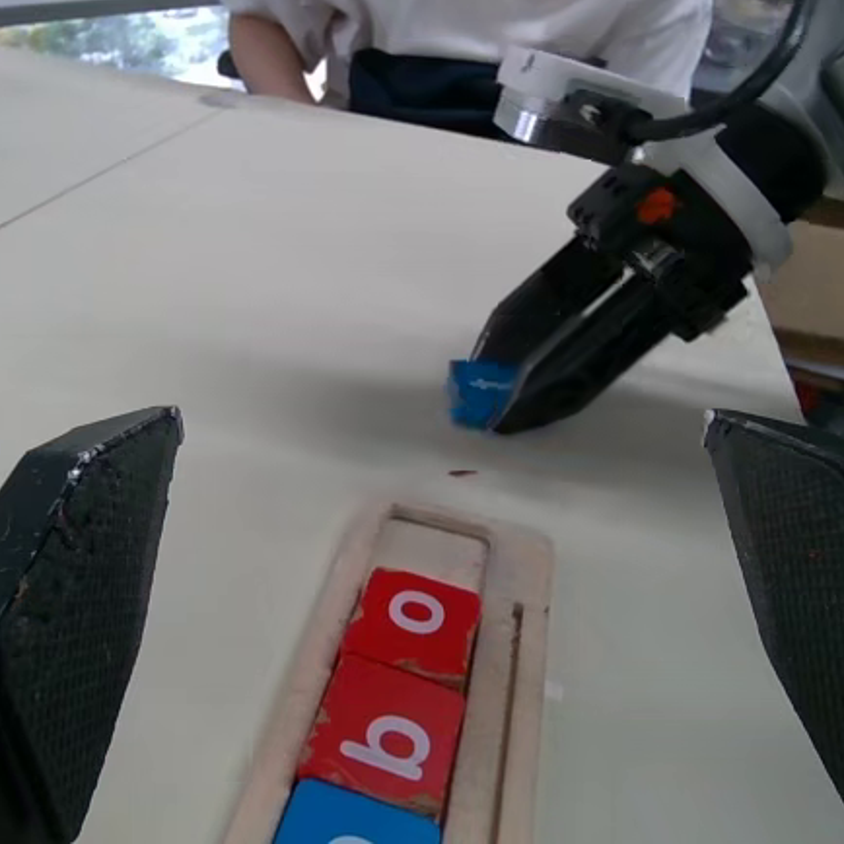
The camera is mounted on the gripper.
> Tell me the width of the red block at pixel x=384, y=738 in the real world.
3.2 cm
> What's the camera depth reading for the blue block at pixel x=323, y=813?
16.1 cm
> how far away is the red block at pixel x=384, y=738 from the blue block at pixel x=323, y=813
2.3 cm
> Say the depth of the red block at pixel x=384, y=738.
17.7 cm
